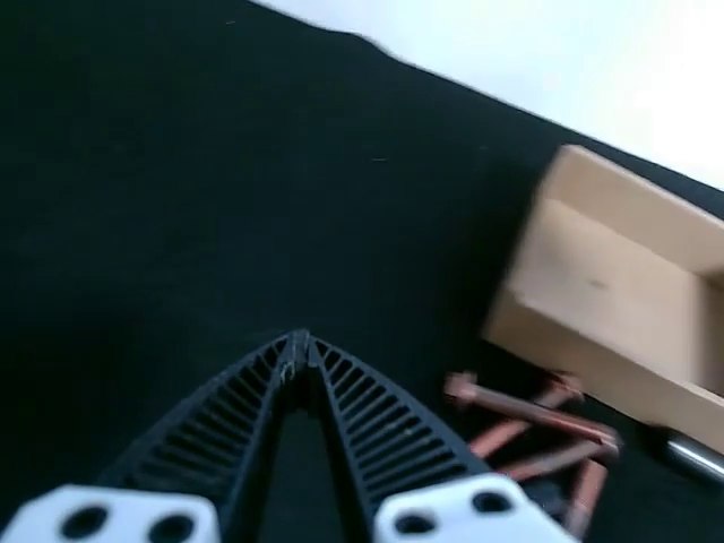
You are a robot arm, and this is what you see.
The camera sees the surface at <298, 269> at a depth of 0.266 meters.
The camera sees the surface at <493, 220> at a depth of 0.327 meters.
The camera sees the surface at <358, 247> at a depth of 0.286 meters.
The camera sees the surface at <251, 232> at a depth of 0.275 meters.
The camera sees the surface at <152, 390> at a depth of 0.211 meters.
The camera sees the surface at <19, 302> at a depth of 0.220 meters.
